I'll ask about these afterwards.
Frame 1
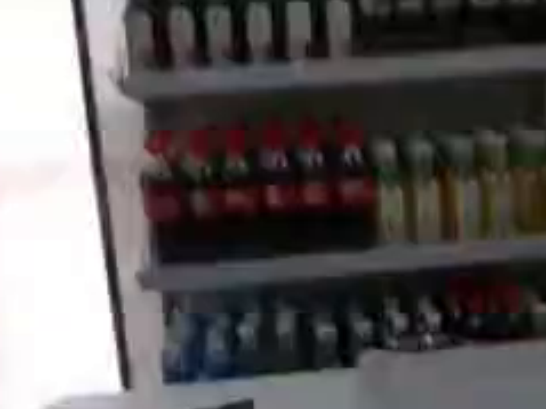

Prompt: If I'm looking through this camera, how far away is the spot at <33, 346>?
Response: about 2.14 metres

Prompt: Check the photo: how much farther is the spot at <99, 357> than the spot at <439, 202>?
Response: about 0.70 metres

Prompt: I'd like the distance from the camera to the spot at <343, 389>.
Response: about 0.65 metres

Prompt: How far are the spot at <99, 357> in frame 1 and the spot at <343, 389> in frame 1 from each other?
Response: about 1.60 metres

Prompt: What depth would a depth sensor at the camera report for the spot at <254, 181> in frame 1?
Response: about 1.45 metres

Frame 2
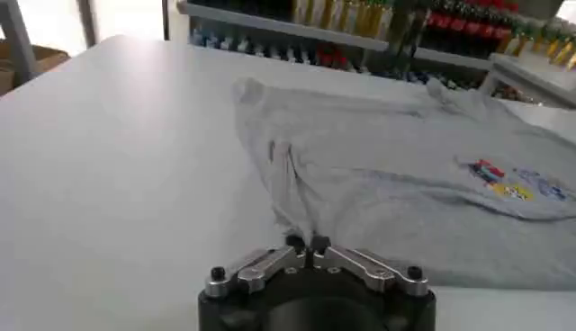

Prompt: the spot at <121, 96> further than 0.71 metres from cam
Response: no

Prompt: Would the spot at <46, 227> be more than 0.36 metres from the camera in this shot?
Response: no

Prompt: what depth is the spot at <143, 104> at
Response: about 0.31 metres

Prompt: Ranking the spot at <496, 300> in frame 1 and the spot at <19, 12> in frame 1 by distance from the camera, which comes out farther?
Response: the spot at <19, 12> in frame 1

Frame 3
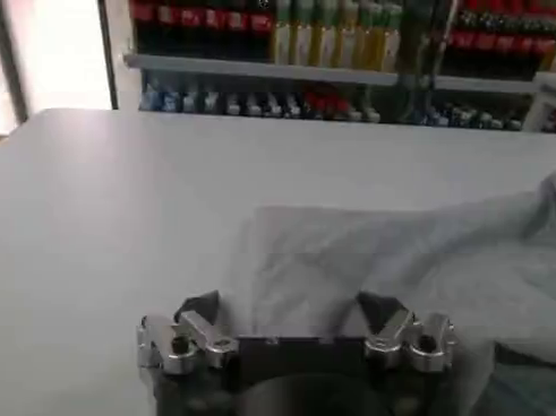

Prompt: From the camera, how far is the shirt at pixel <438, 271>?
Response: about 0.27 metres

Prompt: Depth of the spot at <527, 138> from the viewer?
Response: about 0.58 metres

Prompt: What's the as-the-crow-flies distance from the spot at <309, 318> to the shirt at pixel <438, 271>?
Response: about 0.11 metres

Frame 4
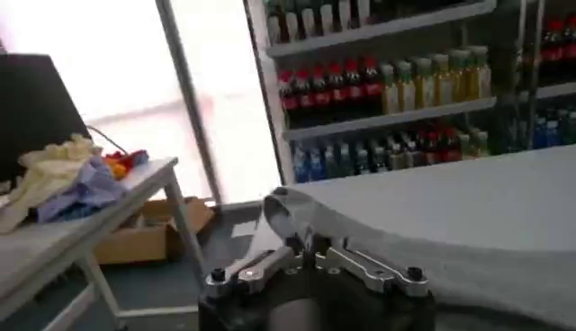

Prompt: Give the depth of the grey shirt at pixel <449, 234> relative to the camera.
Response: about 0.37 metres

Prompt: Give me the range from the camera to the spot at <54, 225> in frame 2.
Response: about 0.19 metres

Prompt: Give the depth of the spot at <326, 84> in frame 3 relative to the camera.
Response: about 1.45 metres

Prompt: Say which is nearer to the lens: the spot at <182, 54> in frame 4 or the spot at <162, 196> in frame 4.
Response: the spot at <182, 54> in frame 4

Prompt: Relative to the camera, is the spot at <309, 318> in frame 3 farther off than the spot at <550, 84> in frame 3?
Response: no

